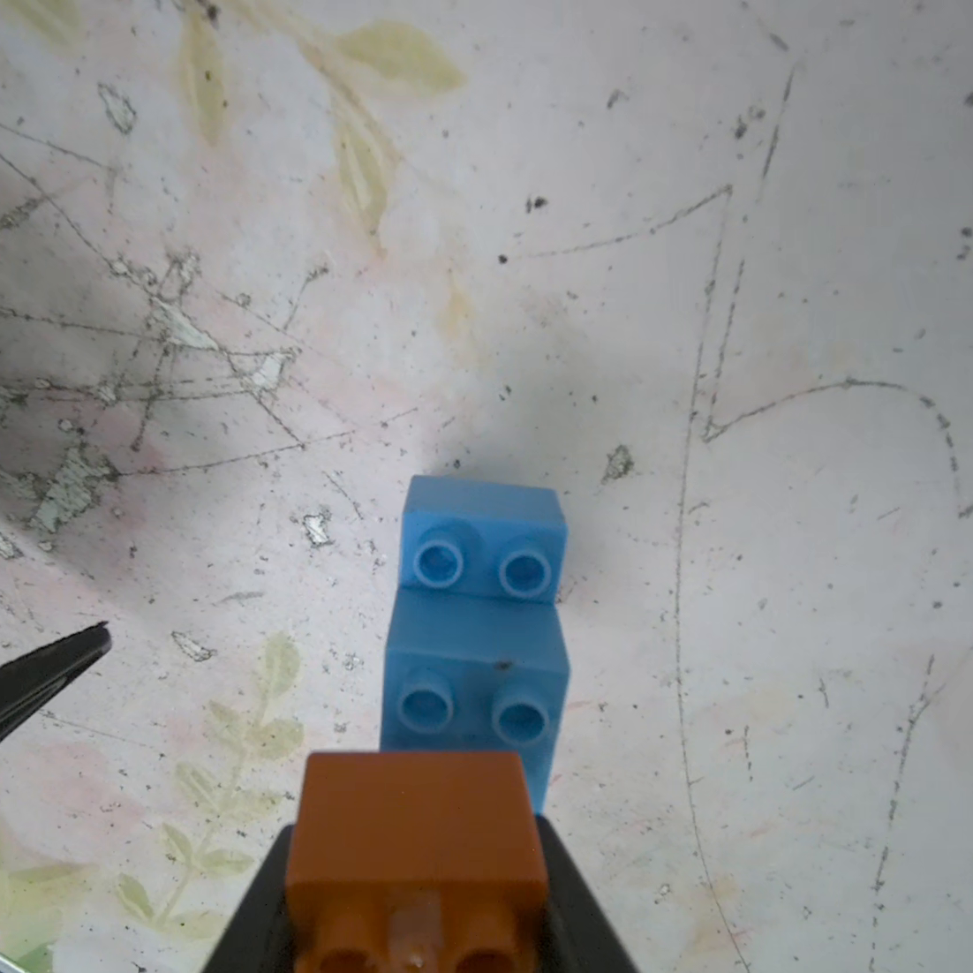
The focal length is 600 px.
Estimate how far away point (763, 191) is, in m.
0.137
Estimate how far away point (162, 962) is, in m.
0.266
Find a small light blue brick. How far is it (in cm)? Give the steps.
Position in the image: (474, 659)
Endpoints: (384, 676), (561, 711)
Apparent size = √((561 − 384)² + (711 − 676)²) = 180 px
Real size ≈ 3.1 cm
Distance = focal length × real size / apparent size = 600 × 3.1 / 180 = 10.3 cm
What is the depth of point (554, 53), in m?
0.132
